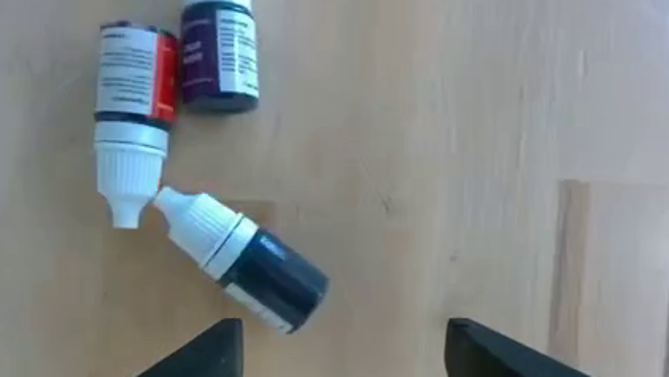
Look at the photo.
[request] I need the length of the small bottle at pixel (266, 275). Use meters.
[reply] close to 0.048 m
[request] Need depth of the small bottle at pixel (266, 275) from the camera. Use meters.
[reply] It's 0.127 m away.
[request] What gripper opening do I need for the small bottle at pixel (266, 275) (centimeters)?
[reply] The small bottle at pixel (266, 275): about 1.7 cm.
